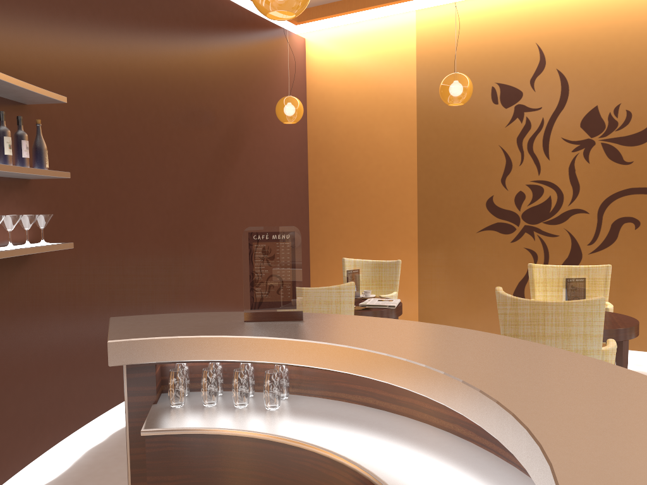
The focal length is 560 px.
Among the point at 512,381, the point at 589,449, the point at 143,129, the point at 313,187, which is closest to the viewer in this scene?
the point at 589,449

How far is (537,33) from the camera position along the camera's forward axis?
232 inches

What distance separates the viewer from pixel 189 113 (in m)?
5.30

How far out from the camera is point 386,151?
22.4 feet

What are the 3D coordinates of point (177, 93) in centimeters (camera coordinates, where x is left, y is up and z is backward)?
(133, 136, -513)

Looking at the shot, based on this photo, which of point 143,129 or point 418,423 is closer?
point 418,423

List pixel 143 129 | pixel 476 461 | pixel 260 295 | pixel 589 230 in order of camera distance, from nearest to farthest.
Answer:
pixel 476 461 < pixel 260 295 < pixel 143 129 < pixel 589 230

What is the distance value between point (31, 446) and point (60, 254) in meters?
1.19

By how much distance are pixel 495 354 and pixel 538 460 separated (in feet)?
2.30

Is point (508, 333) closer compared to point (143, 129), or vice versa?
point (508, 333)

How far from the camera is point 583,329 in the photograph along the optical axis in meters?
3.44

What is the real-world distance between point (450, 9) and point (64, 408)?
5.55 m

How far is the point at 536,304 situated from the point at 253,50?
14.3 feet

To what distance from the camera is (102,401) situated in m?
4.13

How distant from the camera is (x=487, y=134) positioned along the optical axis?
20.4 ft

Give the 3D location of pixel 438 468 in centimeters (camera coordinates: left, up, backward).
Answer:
(-34, -66, -165)

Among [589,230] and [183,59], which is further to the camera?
[589,230]

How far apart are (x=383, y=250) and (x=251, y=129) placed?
7.10ft

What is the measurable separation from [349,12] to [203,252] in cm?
331

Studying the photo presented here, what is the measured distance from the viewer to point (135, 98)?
4.56 meters

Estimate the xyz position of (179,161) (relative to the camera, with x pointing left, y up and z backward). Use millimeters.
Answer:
(1324, 742, -5160)

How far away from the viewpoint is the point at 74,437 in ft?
13.0

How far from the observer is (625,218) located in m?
5.60
